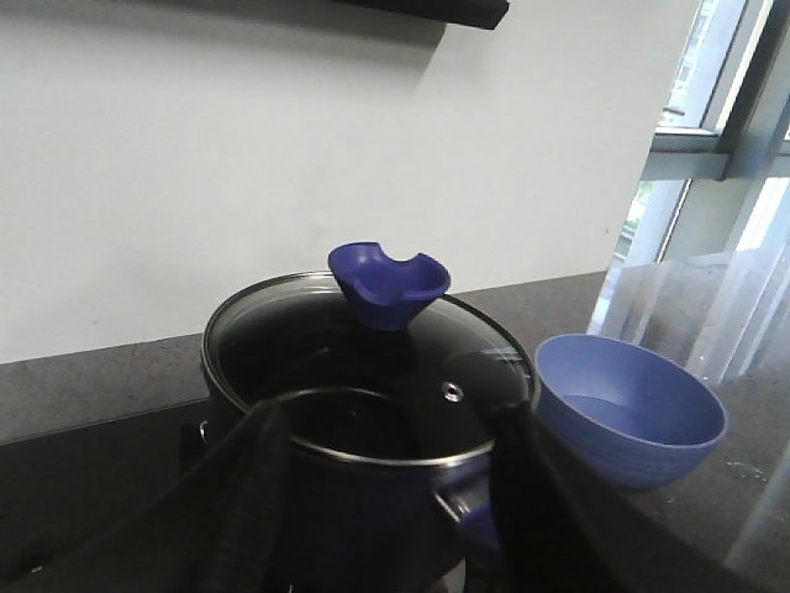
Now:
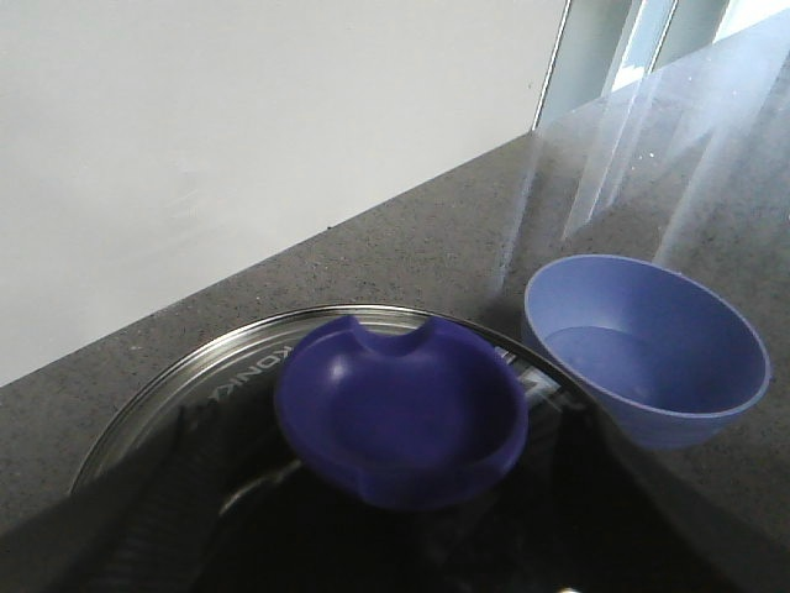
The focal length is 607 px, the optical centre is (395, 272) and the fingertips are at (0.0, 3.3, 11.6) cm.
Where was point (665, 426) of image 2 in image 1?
[628, 449]
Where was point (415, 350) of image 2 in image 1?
[404, 264]
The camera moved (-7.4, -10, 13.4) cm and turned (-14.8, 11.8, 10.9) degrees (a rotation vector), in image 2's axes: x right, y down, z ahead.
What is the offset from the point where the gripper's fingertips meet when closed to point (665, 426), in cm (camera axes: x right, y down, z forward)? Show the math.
In image 1: (628, 449)
Lens distortion: small
With the camera's turn undone = (628, 449) rotated by (14.8, -11.8, -10.9) degrees = (501, 251)
Disparity in y = 251 − 426 = -175 px
Pixels from centre = 251 − 272 = -21 px
Depth = (focal length × move down − pixels from centre × move ahead) ÷ disparity = (607 × (-10) − (-21) × 13.4) ÷ (-175) = (-6070 − (-281.4)) ÷ (-175) = -5788.6 ÷ (-175) = 33.1 cm
Right of the camera ≈ 14.6 cm
Down from the camera ≈ 8.3 cm
Offset = (right, down, depth) − fingertips = (14.6, 8.3, 33.1) − (0.0, 3.3, 11.6) = (14.6, 5.0, 21.5) cm
If I closed now, would that point be between the fingertips? no
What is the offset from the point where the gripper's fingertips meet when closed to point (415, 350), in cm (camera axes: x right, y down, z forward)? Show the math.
In image 1: (404, 264)
Lens distortion: small
With the camera's turn undone = (404, 264) rotated by (14.8, -11.8, -10.9) degrees = (258, 112)
Disparity in y = 112 − 350 = -238 px
Pixels from centre = 112 − 272 = -160 px
Depth = (focal length × move down − pixels from centre × move ahead) ÷ disparity = (607 × (-10) − (-160) × 13.4) ÷ (-238) = (-6070 − (-2144)) ÷ (-238) = -3926 ÷ (-238) = 16.5 cm
Right of the camera = (x − centre x) × depth ÷ focal length = (415 − 395) × 16.5 ÷ 607 = 0.5 cm
Down from the camera = (y − centre y) × depth ÷ focal length = (350 − 272) × 16.5 ÷ 607 = 2.1 cm
Offset = (right, down, depth) − fingertips = (0.5, 2.1, 16.5) − (0.0, 3.3, 11.6) = (0.5, -1.2, 4.9) cm
If I closed now, would that point be between the fingertips? no
